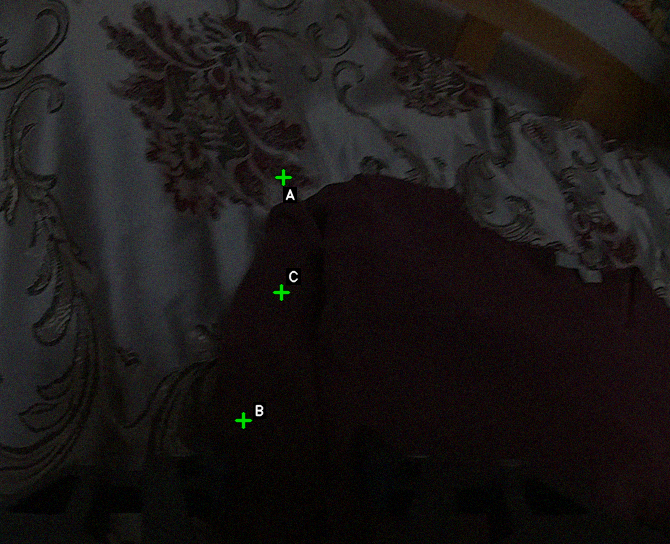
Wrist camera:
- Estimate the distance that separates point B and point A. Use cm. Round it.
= 17
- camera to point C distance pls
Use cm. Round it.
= 19
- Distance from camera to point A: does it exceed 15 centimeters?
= yep
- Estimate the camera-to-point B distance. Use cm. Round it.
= 15
